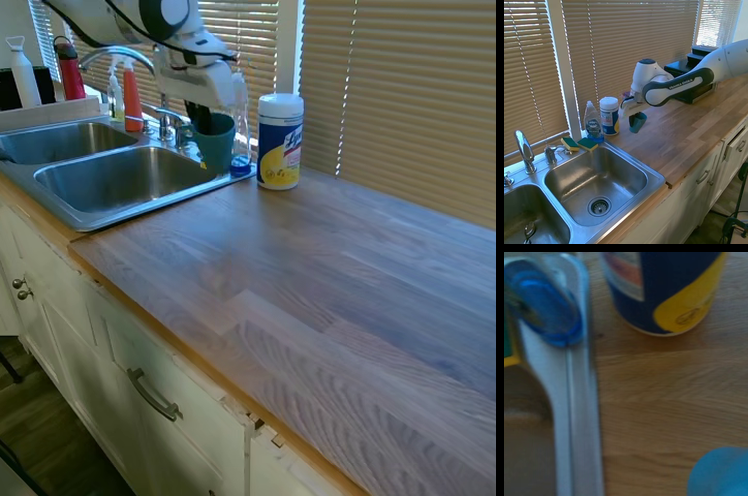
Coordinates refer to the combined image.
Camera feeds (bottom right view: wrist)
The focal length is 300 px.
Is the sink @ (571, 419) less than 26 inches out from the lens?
yes
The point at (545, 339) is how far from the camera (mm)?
319 millimeters
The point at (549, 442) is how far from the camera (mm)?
301 millimeters
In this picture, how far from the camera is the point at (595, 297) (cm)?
34.3 centimeters
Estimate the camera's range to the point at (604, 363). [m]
0.321 meters
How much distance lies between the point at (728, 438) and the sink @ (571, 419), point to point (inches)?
6.1 inches
